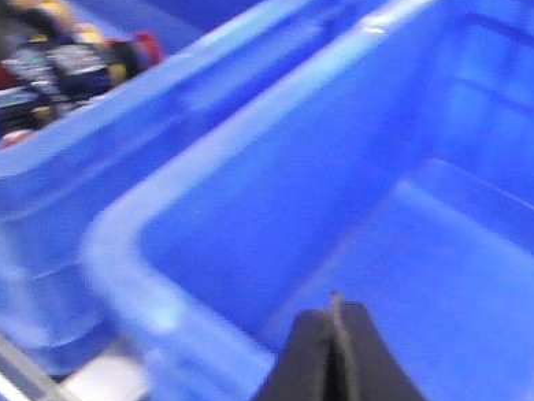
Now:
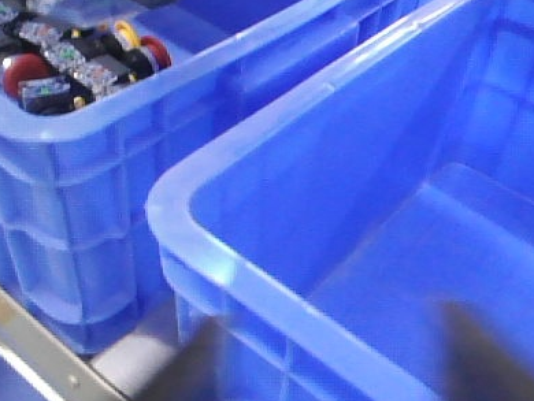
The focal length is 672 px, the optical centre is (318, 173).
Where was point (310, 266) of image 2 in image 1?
[286, 273]
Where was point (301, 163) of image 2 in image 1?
[261, 183]
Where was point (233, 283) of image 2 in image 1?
[177, 328]
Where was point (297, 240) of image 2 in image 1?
[265, 256]
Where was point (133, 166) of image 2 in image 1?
[85, 193]
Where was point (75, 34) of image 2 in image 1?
[39, 38]
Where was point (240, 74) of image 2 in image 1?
[193, 89]
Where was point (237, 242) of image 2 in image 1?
[195, 270]
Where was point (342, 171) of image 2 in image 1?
[309, 184]
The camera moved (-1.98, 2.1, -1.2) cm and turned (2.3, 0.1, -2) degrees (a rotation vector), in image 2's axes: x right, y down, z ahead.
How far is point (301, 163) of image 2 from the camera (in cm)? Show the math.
Same point in image 1: (261, 183)
Lens distortion: small
With the camera's turn undone = (261, 183) rotated by (-2.3, -0.1, 2) degrees = (259, 208)
Shift in y = 208 - 163 = 45 px
Pixels from centre = 208 - 173 = 35 px
Depth = (focal length · move down - pixels from centre · move ahead) / shift = (672 · 2.1 - 35 · (-1.2)) / 45 = (1411.2 - (-42)) / 45 = 1453.2 / 45 = 32.3 cm
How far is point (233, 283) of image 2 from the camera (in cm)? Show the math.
Same point in image 1: (177, 328)
Lens distortion: small
With the camera's turn undone = (177, 328) rotated by (-2.3, -0.1, 2) degrees = (169, 352)
Shift in y = 352 - 283 = 69 px
Pixels from centre = 352 - 173 = 179 px
Depth = (focal length · move down - pixels from centre · move ahead) / shift = (672 · 2.1 - 179 · (-1.2)) / 69 = (1411.2 - (-214.8)) / 69 = 1626 / 69 = 23.6 cm
